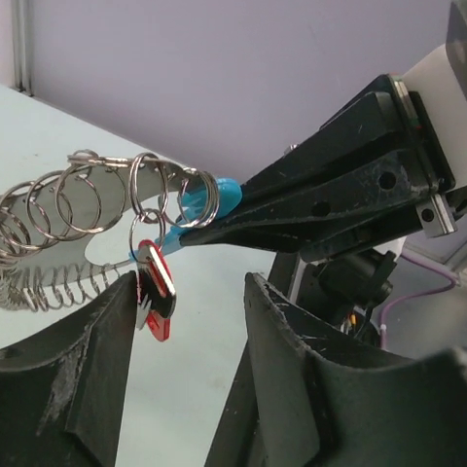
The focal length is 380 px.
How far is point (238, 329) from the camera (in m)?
0.519
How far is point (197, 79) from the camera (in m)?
0.759
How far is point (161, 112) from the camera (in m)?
0.826
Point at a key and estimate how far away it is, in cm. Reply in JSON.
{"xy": [157, 291], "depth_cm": 13.7}
